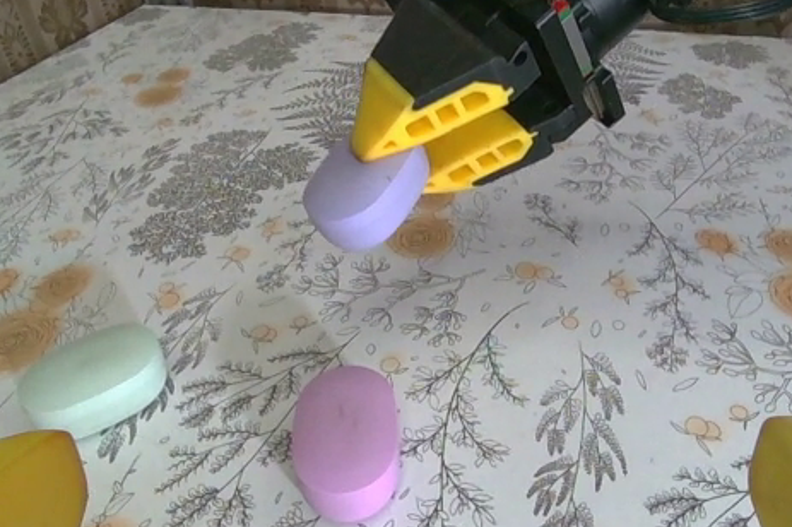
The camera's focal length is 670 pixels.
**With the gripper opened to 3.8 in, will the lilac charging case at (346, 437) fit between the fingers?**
yep

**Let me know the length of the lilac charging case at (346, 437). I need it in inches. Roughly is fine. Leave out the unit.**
2

